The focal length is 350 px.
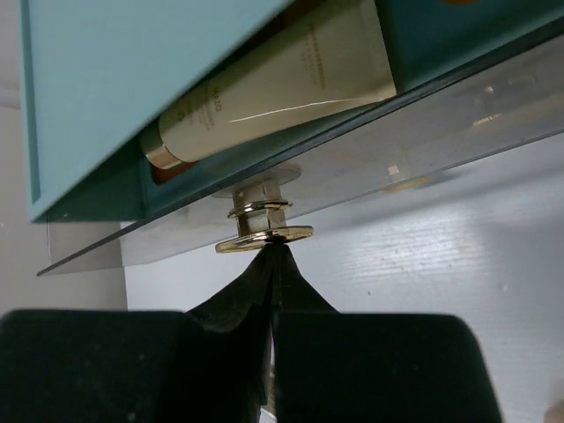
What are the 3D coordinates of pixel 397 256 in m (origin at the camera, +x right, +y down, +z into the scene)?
(0.094, 0.042, 0.303)

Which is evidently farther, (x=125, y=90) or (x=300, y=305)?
(x=125, y=90)

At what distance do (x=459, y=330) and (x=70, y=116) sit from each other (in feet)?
0.688

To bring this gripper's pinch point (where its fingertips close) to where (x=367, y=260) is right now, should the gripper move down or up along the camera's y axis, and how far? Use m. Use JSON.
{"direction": "down", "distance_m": 0.029}

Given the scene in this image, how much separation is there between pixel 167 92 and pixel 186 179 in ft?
0.397

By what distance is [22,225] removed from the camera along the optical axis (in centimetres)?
59.6

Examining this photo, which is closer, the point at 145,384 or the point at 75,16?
the point at 145,384

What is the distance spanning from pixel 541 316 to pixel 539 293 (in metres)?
0.016

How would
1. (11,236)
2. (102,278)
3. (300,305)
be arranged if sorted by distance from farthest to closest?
(102,278) > (11,236) > (300,305)

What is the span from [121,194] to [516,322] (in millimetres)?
302

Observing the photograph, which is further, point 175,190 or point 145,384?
point 175,190

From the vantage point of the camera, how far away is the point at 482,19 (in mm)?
117

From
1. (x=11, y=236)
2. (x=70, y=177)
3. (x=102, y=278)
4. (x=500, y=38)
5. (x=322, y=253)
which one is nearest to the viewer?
(x=500, y=38)

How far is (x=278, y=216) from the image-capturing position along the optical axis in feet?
0.440

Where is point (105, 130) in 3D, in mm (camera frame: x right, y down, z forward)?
(-82, -35, 152)

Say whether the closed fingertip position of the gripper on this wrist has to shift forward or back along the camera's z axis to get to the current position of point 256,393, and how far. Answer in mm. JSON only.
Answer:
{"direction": "back", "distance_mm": 79}

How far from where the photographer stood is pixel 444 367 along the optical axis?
3.1 cm

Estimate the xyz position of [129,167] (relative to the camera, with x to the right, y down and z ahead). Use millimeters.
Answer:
(-122, -31, 262)

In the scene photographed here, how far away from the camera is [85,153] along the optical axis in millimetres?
167

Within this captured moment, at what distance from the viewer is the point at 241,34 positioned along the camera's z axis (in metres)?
0.092

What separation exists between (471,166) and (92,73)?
0.259 meters

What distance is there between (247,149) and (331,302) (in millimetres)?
210

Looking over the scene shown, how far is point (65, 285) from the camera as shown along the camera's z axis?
621 millimetres

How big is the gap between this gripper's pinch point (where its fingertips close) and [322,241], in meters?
0.211

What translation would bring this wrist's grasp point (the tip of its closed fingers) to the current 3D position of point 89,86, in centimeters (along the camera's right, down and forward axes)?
(-9.2, -7.9, 1.7)

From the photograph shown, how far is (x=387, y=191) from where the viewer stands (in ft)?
1.021

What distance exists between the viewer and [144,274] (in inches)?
23.21
